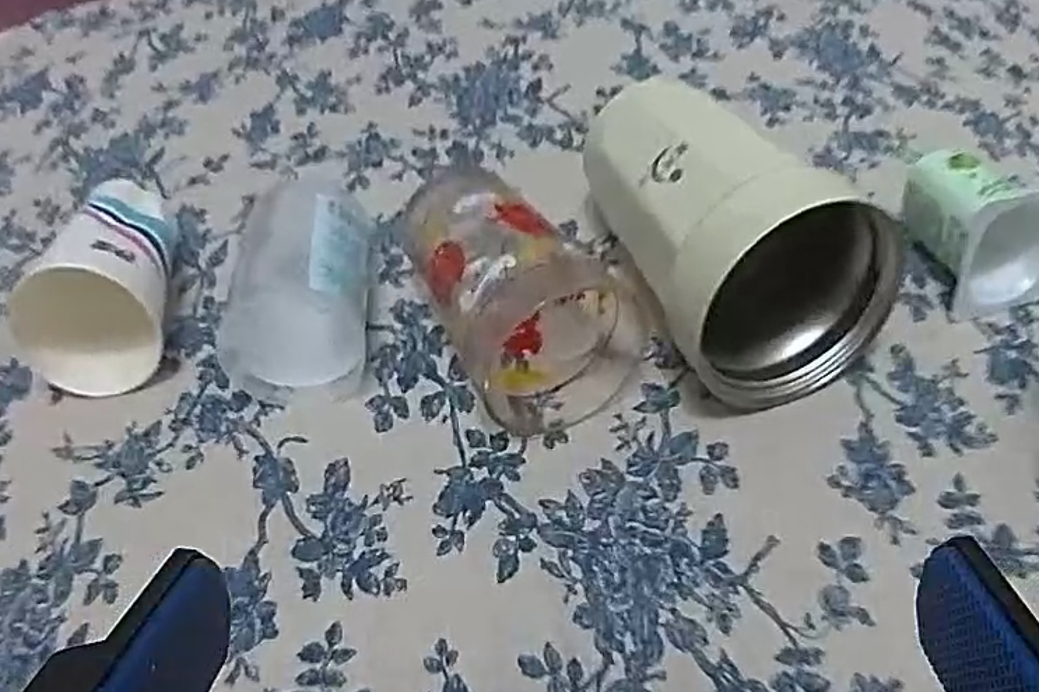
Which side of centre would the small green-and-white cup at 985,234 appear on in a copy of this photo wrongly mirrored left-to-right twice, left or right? right
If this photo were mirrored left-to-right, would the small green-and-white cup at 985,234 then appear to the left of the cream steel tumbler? yes
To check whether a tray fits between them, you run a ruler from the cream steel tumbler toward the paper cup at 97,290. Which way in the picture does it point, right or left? left
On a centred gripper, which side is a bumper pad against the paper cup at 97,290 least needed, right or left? right
